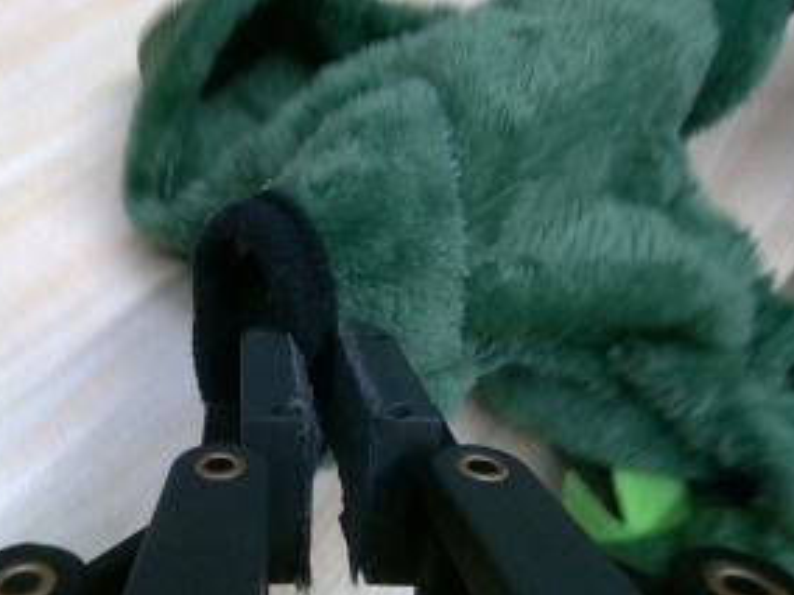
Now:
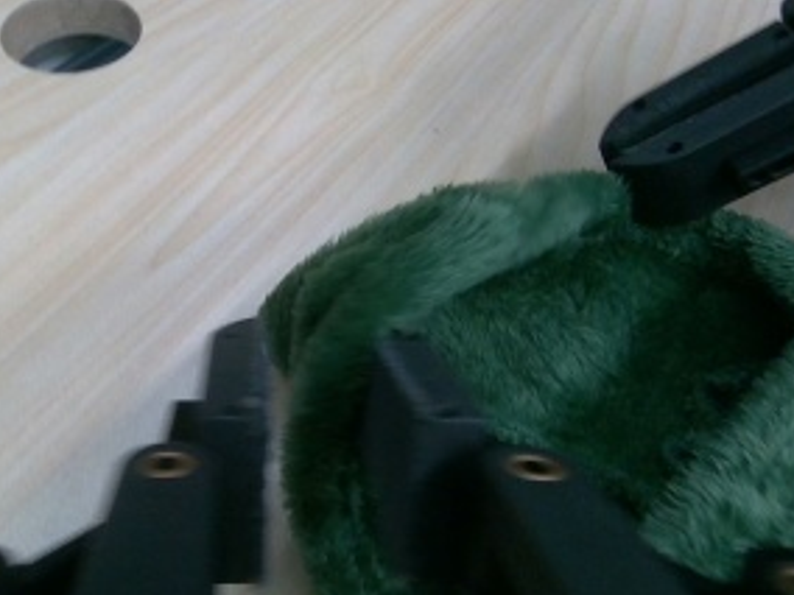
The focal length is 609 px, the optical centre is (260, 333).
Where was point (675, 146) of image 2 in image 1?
moved
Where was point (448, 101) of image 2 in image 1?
out of view
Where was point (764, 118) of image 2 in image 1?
moved
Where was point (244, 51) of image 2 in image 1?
out of view
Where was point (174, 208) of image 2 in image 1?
out of view
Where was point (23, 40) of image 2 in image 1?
out of view
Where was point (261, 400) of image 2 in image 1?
on the gripper
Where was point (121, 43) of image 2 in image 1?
out of view
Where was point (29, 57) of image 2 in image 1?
out of view
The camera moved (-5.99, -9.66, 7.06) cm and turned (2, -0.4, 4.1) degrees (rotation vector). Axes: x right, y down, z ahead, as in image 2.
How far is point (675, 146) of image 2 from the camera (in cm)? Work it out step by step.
In image 1: it moved, so can't triangulate
Depth by eye ≈ 13.4 cm
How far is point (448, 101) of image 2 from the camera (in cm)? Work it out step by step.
In image 1: out of view, so can't triangulate
Depth by eye ≈ 21.1 cm
